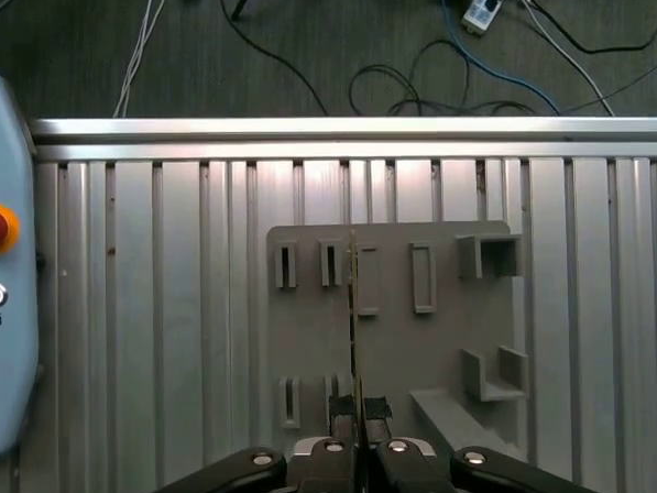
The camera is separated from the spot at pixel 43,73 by 1222 mm.
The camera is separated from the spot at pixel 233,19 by 1238 mm.
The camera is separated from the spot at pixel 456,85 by 1257 mm.
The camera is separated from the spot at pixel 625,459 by 377 mm.
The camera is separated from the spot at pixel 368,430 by 129 mm.
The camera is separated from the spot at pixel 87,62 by 1225 mm.
